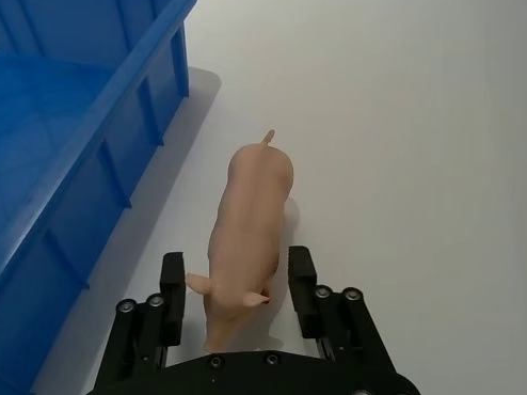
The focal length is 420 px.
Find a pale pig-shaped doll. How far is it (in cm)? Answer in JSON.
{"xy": [246, 212], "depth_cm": 16.7}
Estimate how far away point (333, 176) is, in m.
0.237
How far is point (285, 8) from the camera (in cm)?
35.6
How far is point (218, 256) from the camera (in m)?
0.159
